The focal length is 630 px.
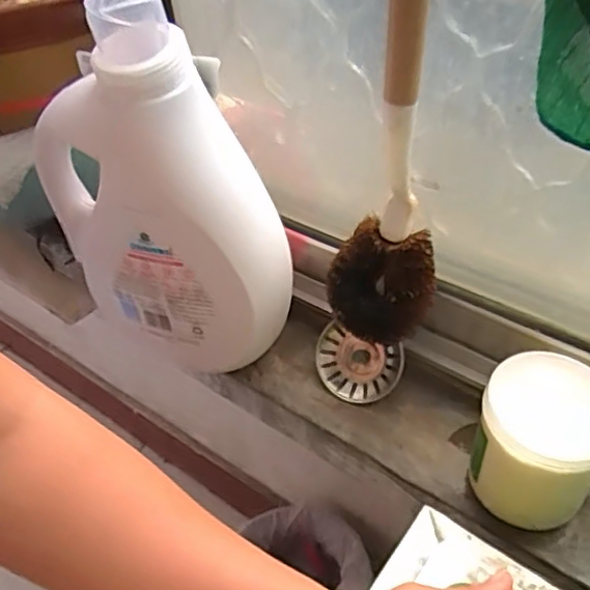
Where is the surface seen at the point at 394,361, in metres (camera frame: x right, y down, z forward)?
(0.082, 0.055, 0.525)

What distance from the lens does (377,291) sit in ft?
1.642

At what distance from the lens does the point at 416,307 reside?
1.502 ft

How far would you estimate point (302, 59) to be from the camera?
0.641 m

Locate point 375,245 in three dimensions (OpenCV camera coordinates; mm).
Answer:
(58, -36, 459)

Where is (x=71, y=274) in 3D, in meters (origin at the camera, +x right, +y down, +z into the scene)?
(-0.222, -0.021, 0.618)

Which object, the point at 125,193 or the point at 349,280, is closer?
the point at 125,193

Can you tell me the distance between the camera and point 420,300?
0.456 metres

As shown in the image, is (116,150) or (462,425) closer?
(116,150)

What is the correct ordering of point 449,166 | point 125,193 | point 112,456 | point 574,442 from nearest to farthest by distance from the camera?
1. point 112,456
2. point 574,442
3. point 125,193
4. point 449,166

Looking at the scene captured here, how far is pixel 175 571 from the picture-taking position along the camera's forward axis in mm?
316

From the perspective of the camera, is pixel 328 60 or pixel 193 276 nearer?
pixel 193 276

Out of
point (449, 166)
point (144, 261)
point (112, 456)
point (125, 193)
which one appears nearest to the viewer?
point (112, 456)

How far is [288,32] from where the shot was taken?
62.8 centimetres

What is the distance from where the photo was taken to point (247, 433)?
1003 millimetres

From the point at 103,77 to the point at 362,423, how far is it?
1.070ft

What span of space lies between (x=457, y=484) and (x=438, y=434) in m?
0.048

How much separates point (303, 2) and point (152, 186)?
28.3 cm

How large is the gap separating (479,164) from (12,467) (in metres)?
0.460

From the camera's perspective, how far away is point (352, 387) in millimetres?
538

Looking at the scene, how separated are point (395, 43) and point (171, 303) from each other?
255mm

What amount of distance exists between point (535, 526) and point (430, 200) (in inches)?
12.73

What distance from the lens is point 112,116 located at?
1.326 ft
